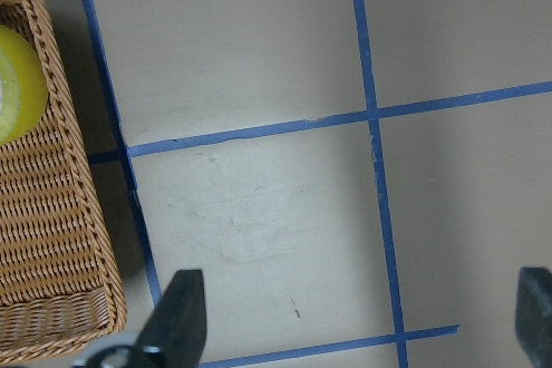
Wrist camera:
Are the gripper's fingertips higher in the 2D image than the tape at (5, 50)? No.
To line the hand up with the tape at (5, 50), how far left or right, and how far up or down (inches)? That's 10.6 inches to the left and 2.6 inches up.
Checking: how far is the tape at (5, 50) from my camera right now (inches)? The tape at (5, 50) sits about 16.3 inches away.
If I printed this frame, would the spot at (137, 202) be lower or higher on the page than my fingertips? In the frame, the spot at (137, 202) appears higher than the fingertips.
